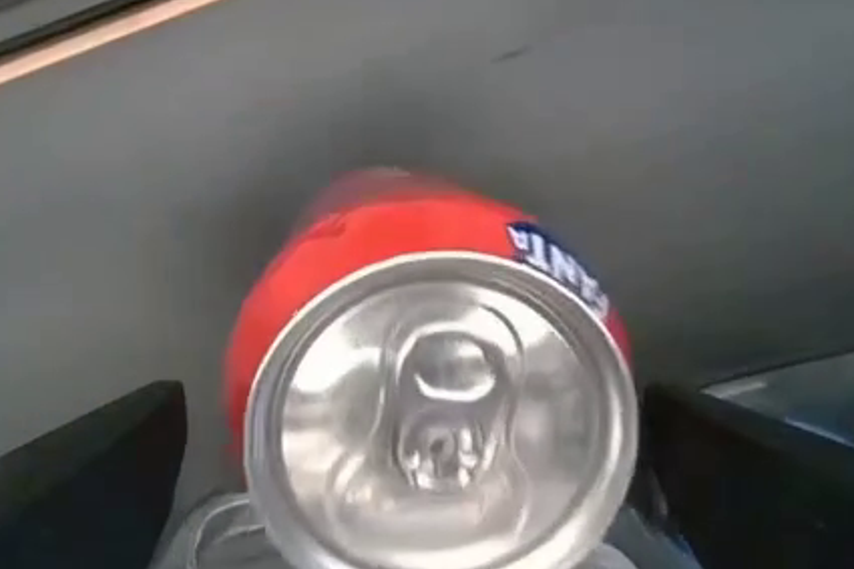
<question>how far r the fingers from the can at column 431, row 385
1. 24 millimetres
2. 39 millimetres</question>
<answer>1</answer>
